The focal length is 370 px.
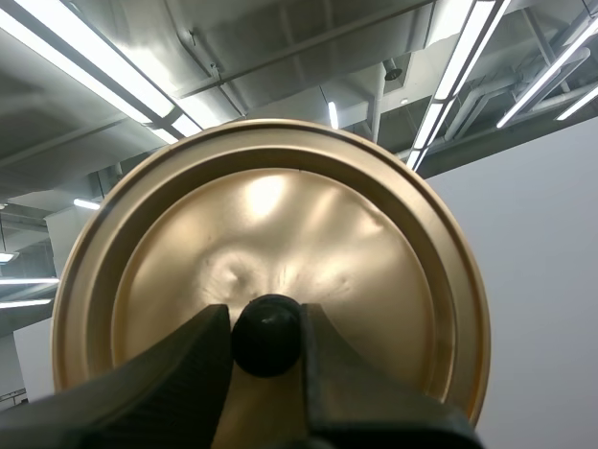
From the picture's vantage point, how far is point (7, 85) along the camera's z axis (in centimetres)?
194.8

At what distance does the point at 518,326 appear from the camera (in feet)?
1.363

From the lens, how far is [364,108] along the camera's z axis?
3406 mm

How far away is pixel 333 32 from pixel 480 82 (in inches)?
86.81

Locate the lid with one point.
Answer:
(281, 217)

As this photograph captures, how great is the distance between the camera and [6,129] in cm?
224.8

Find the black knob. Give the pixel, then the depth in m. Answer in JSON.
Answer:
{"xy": [267, 336], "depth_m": 0.122}

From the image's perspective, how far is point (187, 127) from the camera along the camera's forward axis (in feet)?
7.829

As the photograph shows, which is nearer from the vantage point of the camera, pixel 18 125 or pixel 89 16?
pixel 89 16

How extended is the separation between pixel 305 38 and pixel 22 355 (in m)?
2.003

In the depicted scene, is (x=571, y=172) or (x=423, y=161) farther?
(x=423, y=161)

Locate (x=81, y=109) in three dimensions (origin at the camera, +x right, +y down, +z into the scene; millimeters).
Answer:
(-1281, -677, 2208)

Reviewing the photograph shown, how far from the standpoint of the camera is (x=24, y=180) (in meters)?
2.786

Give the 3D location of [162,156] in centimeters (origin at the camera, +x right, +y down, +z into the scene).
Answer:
(-5.6, -2.8, 15.4)

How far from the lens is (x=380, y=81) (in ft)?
9.960

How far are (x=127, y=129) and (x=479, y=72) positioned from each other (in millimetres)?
3060

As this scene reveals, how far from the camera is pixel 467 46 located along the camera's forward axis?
86.05 inches

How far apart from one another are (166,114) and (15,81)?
0.732m

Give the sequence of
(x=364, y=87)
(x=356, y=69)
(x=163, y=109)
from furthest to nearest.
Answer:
(x=364, y=87) → (x=356, y=69) → (x=163, y=109)
